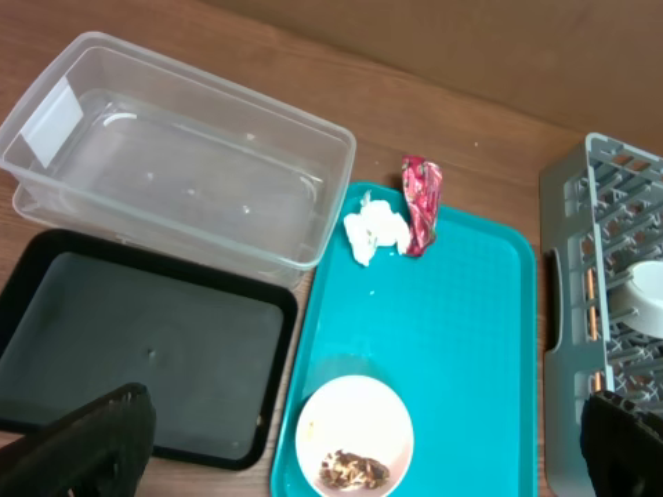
How far away from the fingertips is the bowl near [355, 421]? A rough figure will do. Don't use digits. Answer: Forty-one centimetres
